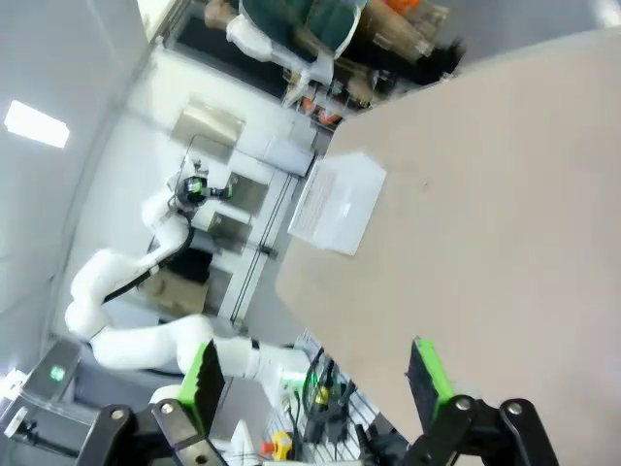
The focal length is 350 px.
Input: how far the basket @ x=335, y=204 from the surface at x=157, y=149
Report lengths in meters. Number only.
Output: 3.54
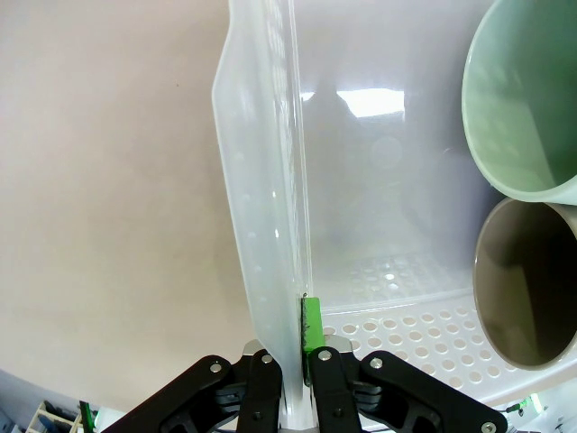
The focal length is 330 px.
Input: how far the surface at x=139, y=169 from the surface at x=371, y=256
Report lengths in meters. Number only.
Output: 0.14
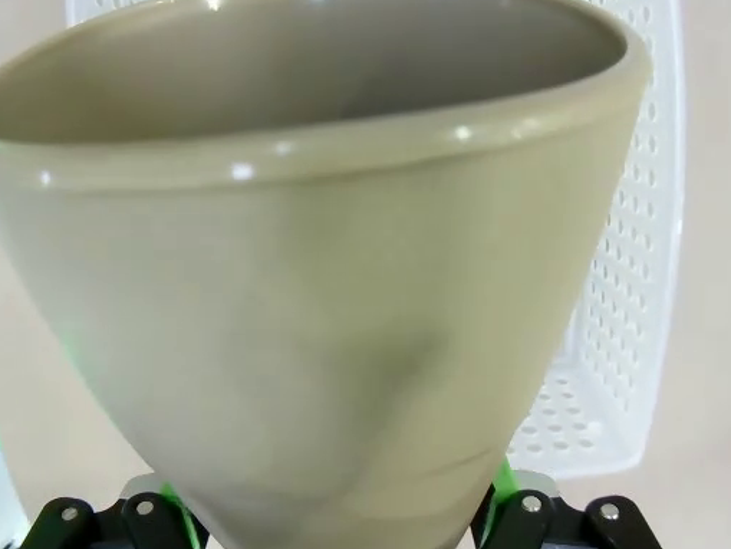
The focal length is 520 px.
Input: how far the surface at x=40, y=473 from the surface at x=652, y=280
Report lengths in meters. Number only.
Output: 0.40
